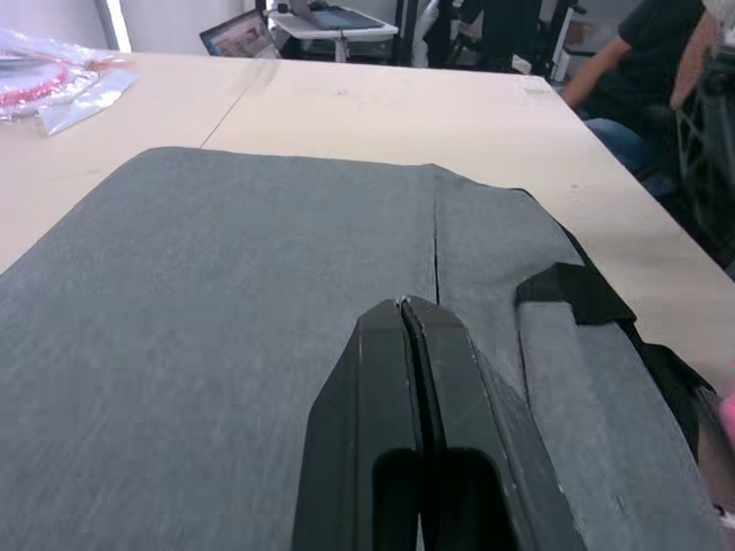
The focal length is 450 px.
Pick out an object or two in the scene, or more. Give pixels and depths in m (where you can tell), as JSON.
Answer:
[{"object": "seated person", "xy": [643, 56]}, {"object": "grey fabric", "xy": [229, 299], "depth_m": 0.179}]

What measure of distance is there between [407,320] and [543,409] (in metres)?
0.096

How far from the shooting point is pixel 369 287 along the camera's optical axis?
19.3 cm

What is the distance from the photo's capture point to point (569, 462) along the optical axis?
0.132m

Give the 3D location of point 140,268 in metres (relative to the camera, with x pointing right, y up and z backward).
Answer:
(-0.099, 0.003, -0.197)

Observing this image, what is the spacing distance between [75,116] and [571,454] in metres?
0.482

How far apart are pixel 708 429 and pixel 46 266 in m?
0.276

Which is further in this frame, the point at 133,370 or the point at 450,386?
the point at 133,370

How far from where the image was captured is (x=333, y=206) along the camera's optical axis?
24.7 cm

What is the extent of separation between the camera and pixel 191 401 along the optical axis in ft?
0.458

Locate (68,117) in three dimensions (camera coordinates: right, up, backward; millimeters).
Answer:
(-275, 144, -413)

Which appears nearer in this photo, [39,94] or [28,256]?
[28,256]

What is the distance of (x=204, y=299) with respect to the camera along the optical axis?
17.9 centimetres

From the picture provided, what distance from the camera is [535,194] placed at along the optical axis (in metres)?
0.338

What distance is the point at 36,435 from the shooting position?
0.131m

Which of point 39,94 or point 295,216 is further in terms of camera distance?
point 39,94

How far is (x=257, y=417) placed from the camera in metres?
0.137

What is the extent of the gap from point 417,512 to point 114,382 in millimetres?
123
